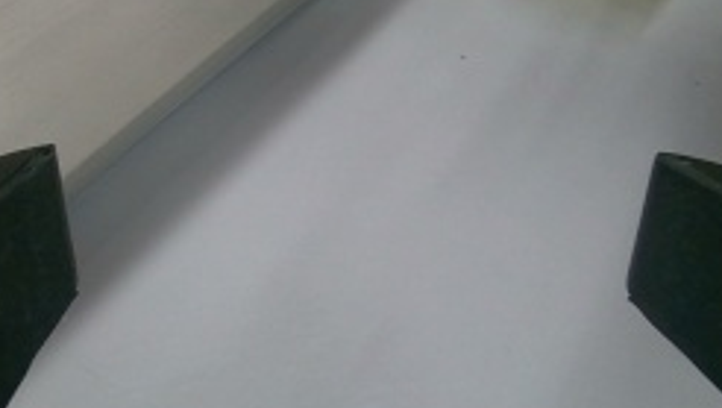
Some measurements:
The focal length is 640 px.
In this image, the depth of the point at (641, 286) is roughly 9.8 centimeters.
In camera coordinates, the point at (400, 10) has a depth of 32.9 centimeters.
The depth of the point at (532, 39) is 32.3 centimeters.
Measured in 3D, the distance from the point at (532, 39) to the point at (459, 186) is 10.7 centimeters.
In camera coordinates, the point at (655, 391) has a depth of 21.8 centimeters.
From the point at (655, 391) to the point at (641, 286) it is 14.1 centimeters.
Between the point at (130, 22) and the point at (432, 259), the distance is 17.4 centimeters.
